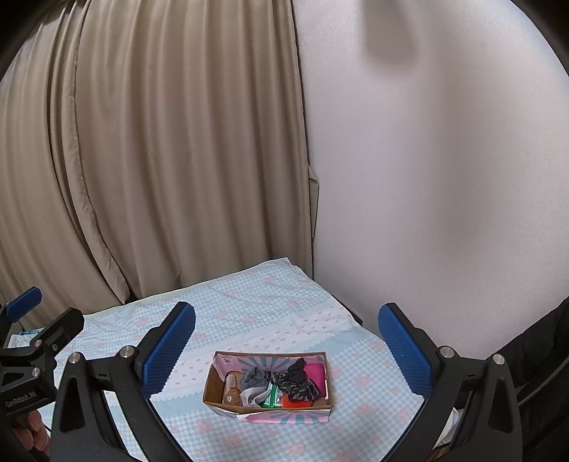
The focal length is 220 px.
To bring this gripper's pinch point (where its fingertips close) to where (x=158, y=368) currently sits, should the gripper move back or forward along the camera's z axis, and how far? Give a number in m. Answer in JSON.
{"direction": "back", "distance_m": 0.065}

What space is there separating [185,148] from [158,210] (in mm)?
309

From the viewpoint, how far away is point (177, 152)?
796mm

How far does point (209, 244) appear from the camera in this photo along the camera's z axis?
40.37 inches

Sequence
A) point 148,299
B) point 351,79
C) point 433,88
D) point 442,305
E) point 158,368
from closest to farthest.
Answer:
point 158,368
point 433,88
point 442,305
point 351,79
point 148,299

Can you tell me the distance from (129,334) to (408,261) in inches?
43.63

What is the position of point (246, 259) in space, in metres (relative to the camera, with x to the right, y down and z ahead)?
(-0.204, 0.100, 1.152)

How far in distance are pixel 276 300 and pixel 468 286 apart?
0.72 meters

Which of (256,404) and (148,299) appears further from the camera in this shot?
(148,299)

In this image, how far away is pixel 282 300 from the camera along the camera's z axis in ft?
2.88

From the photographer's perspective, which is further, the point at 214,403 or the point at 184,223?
the point at 184,223

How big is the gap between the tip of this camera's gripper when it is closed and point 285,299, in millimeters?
781

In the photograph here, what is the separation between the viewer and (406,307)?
2.255ft

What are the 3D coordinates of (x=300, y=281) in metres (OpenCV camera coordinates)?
(0.071, 0.183, 0.982)

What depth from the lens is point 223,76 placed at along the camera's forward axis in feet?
2.41

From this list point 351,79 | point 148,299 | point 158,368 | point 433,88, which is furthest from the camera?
point 148,299

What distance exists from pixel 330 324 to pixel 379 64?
0.94 meters

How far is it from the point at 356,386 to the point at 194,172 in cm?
100.3

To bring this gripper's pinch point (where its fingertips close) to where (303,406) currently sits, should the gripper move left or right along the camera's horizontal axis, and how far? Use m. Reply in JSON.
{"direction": "right", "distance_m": 0.046}

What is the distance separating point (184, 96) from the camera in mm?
702

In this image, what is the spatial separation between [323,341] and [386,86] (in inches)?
34.67

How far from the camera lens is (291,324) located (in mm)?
756

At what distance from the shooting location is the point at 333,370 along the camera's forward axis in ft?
1.86

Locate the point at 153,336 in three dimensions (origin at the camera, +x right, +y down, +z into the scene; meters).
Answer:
(-0.055, 0.040, 0.073)

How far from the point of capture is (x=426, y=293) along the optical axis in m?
0.59

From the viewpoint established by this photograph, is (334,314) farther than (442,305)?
Yes

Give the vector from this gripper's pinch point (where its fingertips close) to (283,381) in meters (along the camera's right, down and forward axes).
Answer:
(-0.004, 0.331, 0.356)
